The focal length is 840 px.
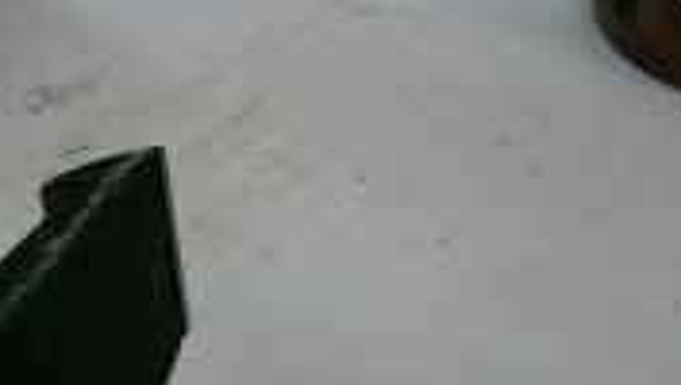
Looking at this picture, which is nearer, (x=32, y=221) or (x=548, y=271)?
(x=548, y=271)

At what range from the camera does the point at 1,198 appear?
0.23 meters

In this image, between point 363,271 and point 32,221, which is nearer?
point 363,271

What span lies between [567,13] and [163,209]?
18.7cm

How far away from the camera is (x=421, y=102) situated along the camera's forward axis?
23.6cm

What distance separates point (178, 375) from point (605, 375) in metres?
0.09

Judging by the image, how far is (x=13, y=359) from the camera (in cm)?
7.1

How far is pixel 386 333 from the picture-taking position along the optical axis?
0.588 ft

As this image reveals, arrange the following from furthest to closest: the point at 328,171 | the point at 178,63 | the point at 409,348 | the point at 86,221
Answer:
1. the point at 178,63
2. the point at 328,171
3. the point at 409,348
4. the point at 86,221

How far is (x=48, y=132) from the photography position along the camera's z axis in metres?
0.25

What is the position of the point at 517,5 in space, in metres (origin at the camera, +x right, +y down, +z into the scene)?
(0.057, -0.059, 0.265)

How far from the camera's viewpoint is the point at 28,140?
25.1cm

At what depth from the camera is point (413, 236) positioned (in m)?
0.20

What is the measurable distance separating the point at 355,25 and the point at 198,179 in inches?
3.08

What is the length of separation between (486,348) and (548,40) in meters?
0.11

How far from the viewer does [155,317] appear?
0.331ft

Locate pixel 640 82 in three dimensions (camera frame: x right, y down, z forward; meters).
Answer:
(0.084, -0.031, 0.227)

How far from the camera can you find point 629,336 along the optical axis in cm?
16.7

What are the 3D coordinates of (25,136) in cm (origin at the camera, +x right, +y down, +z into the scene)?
(-8.9, -1.6, 25.2)

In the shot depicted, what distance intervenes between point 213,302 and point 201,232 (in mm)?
23

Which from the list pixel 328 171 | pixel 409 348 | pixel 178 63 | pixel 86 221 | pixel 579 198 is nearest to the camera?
pixel 86 221

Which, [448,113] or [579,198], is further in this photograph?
[448,113]

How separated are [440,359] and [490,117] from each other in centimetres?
8.0
